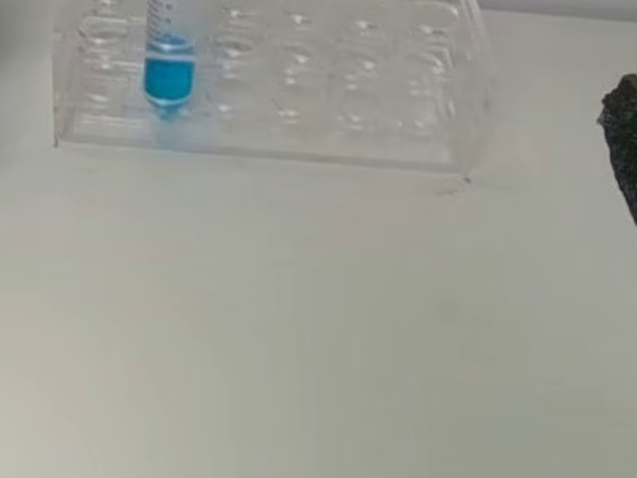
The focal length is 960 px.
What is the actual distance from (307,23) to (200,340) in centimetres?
24.8

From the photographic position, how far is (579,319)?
52.0 centimetres

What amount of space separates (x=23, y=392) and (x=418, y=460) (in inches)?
7.06

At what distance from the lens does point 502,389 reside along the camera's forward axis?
0.482 meters

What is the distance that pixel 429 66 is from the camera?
1.993 ft

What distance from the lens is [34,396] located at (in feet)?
1.419

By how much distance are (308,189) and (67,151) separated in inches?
5.57

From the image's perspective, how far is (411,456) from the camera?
44.9 cm

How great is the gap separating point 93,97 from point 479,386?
27.0cm

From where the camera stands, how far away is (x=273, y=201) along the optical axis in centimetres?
54.2

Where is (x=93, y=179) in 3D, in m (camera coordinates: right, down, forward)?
(-0.128, -0.034, 0.533)

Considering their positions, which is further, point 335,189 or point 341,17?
point 341,17

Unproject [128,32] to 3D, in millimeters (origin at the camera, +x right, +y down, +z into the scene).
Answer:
(-117, -128, 575)

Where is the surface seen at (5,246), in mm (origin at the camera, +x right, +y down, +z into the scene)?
(-165, 4, 489)

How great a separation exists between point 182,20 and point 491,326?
23.6cm

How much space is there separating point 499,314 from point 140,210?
0.638 ft

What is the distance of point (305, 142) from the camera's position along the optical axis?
0.565 meters

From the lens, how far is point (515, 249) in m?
0.548

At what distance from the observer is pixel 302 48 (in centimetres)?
60.2
